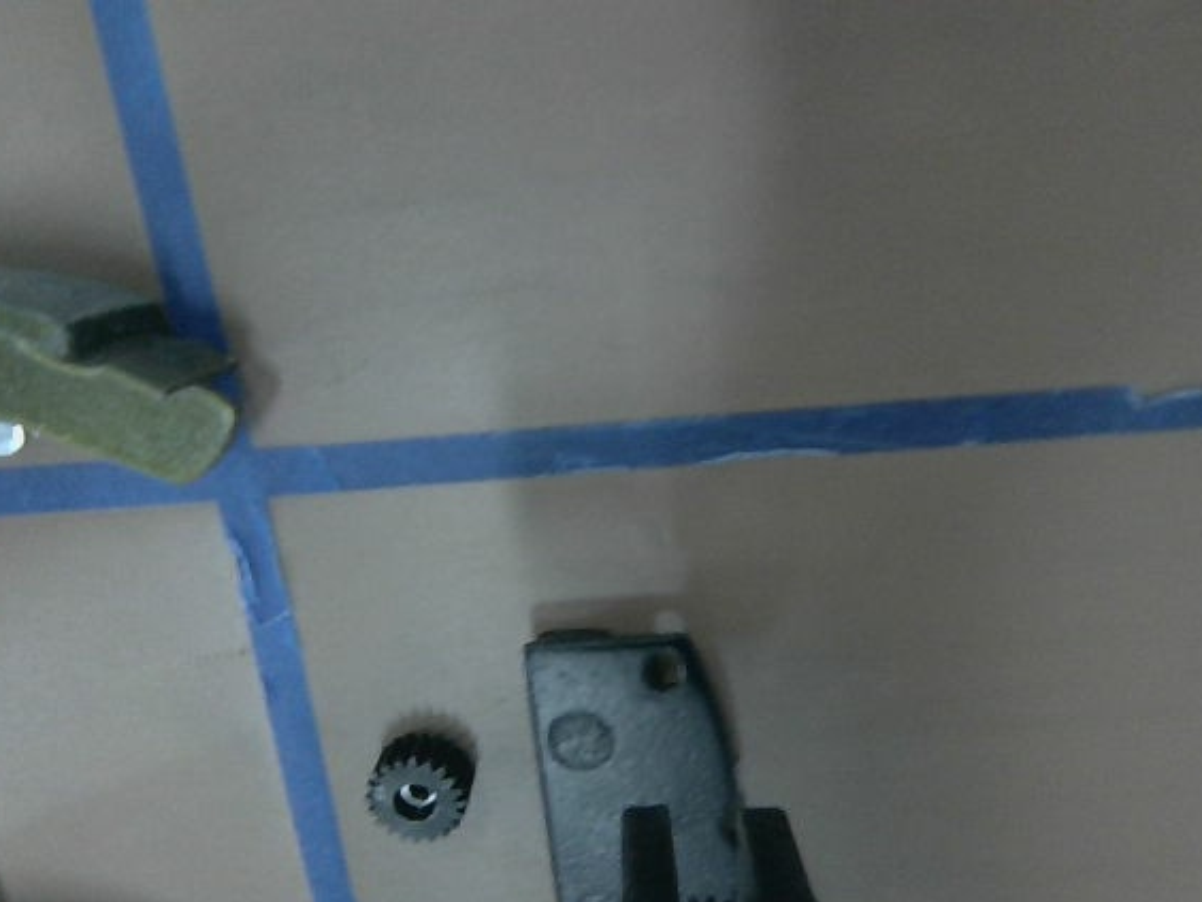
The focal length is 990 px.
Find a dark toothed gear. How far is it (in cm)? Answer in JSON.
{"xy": [423, 772], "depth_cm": 20.7}
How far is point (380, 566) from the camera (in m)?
0.204
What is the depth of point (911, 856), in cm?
22.4
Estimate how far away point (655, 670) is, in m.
0.202
